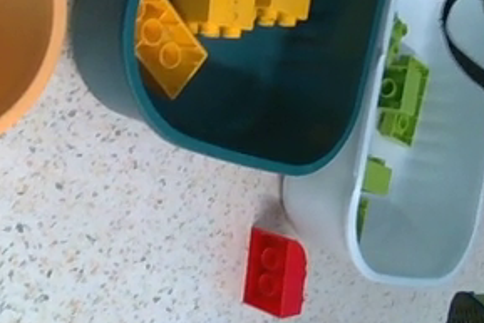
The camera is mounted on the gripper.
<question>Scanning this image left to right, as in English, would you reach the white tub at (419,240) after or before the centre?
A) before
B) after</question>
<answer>B</answer>
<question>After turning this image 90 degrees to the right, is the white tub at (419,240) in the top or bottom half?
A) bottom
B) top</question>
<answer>A</answer>
